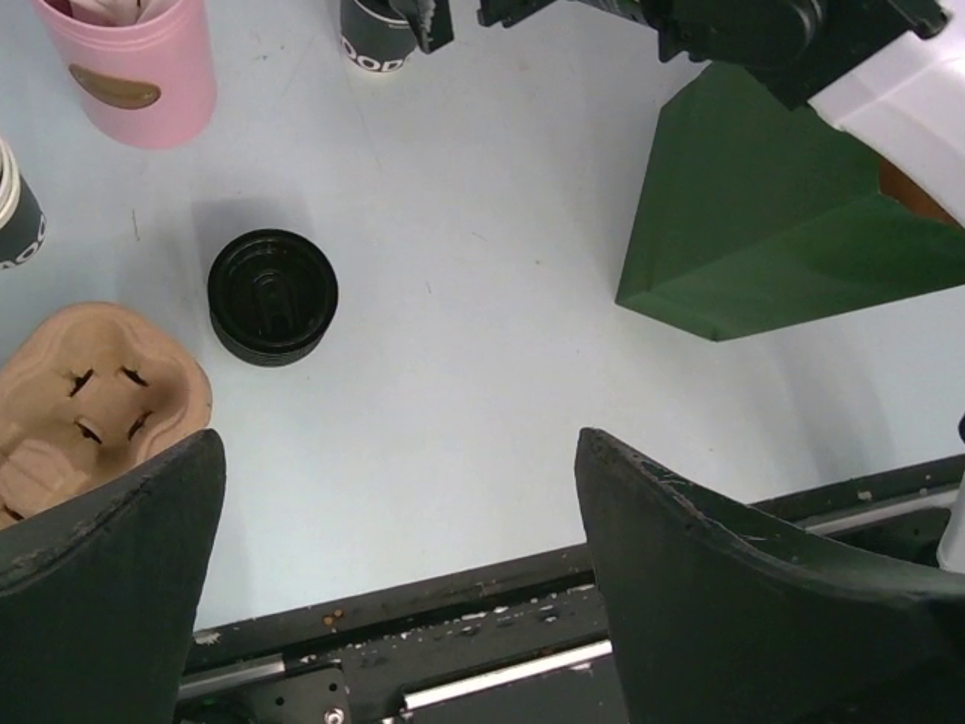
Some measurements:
Query: Gripper shoves the brown pulp cup carrier sideways, camera view: which way does it go, right or left?
Result: left
Query: If the robot was trying to centre the green paper bag near <777, 245>, did its aim overshoot to the left?
Result: yes
Query: Suppose I mirror this picture across its horizontal axis. Would the brown pulp cup carrier then appear on the left or right?
Result: left
Query: With sorted(objs, key=lambda o: -o.x), would the green paper bag near <777, 245> appear before or after a detection at the image's centre column?
Result: before
Query: From the viewpoint of someone looking out from the camera, is the pink cup on their left or right?
Result: left
